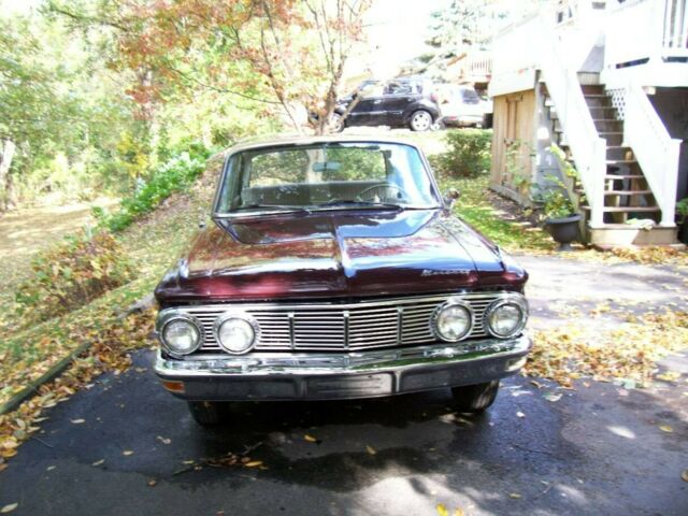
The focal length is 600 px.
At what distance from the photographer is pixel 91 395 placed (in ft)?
14.6

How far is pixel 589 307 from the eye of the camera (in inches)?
239

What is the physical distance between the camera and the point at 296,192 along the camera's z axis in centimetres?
448

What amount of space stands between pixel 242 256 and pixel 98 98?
16559mm

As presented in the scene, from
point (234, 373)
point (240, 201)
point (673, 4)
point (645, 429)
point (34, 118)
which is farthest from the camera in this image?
point (34, 118)

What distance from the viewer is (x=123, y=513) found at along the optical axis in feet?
9.84

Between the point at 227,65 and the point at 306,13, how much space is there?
1.60m

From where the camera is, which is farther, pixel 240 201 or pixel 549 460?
pixel 240 201

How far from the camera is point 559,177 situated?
413 inches

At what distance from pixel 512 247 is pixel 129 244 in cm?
775

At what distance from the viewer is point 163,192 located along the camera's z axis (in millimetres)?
15203

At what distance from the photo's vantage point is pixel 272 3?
823cm

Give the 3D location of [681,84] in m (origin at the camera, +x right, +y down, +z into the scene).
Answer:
(5.07, -2.61, 9.04)

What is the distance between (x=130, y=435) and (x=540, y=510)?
246 cm

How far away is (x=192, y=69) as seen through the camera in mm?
10172

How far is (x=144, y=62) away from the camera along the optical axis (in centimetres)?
934

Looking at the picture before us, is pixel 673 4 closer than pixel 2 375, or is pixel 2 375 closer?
pixel 2 375

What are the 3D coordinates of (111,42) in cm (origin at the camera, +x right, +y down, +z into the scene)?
(-601, -556, 1551)

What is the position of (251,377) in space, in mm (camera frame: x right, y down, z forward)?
(-468, 603, 3021)

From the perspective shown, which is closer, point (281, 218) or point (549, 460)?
point (549, 460)

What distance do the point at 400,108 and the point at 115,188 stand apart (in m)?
11.4

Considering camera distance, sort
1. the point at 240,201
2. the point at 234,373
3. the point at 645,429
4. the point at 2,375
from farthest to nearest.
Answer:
the point at 2,375 > the point at 240,201 > the point at 645,429 > the point at 234,373

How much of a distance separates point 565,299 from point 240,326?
4.39m
